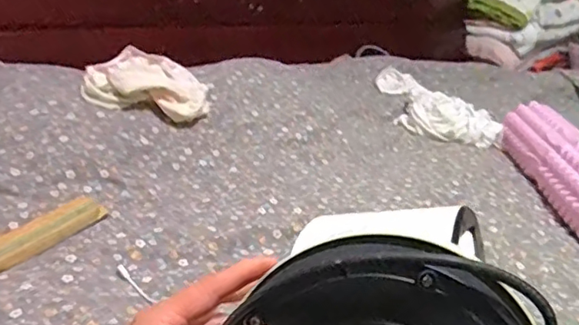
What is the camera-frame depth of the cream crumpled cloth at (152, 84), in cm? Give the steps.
Opposite edges: (83, 74), (208, 101)
Real size across the line of sight ~ 22.5 cm
Size in pixels = sqrt((208 - 83)**2 + (101 - 74)**2) = 128 px
Focal length ~ 550 px
Distance = focal length * real size / size in pixels = 550 * 22.5 / 128 = 96.7 cm
